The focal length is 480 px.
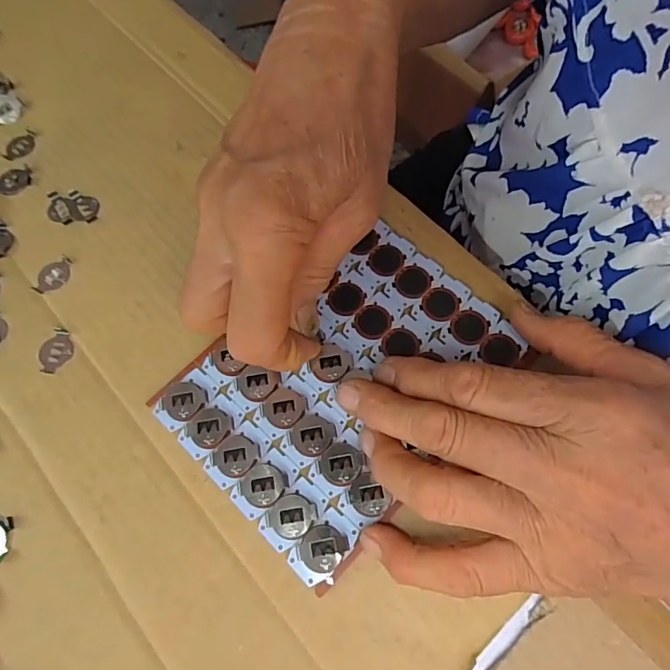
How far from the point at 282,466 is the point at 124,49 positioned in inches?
11.23

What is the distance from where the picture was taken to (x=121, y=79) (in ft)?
0.988

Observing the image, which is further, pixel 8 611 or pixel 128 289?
pixel 128 289

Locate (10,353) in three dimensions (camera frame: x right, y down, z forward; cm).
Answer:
(-16.1, 0.9, 23.8)

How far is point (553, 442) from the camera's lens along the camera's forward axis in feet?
0.533

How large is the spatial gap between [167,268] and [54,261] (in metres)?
0.063

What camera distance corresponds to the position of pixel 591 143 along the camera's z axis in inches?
8.23

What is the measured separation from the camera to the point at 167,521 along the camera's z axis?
0.683 feet

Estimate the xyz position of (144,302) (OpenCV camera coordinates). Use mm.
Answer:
(-97, -16, 246)

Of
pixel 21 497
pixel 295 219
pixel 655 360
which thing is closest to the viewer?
pixel 295 219

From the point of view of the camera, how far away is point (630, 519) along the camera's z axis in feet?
0.512

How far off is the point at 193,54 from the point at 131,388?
0.219m

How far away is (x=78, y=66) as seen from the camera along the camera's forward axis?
12.05 inches

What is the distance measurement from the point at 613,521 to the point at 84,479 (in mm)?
213

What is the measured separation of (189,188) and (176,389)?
0.119 m

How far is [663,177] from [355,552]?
0.638 feet

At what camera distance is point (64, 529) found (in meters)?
0.209

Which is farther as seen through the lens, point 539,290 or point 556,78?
point 539,290

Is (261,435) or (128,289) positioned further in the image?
(128,289)

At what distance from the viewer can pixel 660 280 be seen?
201 mm

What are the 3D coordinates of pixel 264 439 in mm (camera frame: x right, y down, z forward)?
(-32, 48, 218)

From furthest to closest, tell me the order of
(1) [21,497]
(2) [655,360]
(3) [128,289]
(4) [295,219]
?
1. (3) [128,289]
2. (1) [21,497]
3. (2) [655,360]
4. (4) [295,219]

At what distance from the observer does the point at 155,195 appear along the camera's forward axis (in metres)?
0.271
